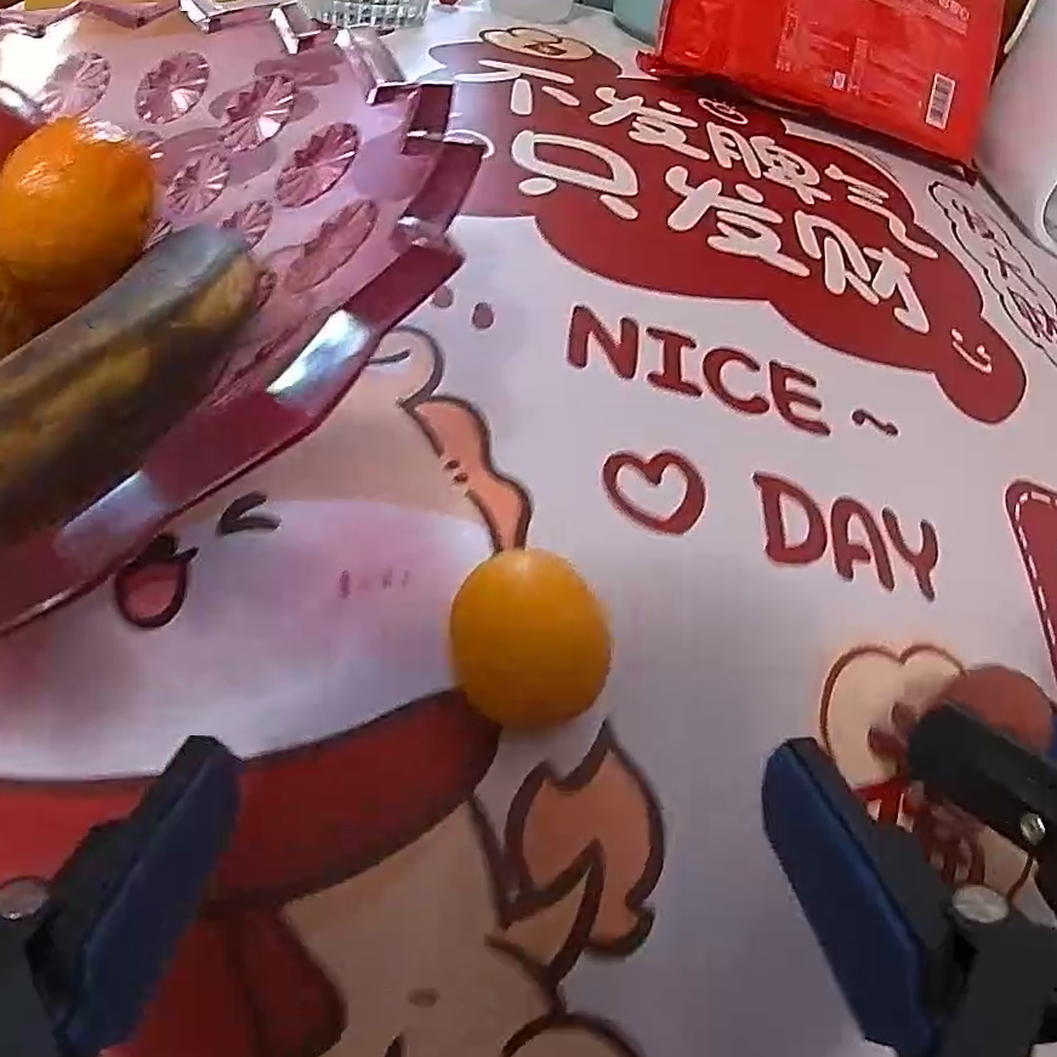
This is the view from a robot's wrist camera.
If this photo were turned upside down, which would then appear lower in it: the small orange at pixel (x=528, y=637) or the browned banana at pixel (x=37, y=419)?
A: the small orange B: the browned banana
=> B
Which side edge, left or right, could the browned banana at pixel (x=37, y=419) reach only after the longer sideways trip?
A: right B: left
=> A
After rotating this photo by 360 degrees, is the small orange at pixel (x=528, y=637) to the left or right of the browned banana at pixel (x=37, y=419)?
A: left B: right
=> B
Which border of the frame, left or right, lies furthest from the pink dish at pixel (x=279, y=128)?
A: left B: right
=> B
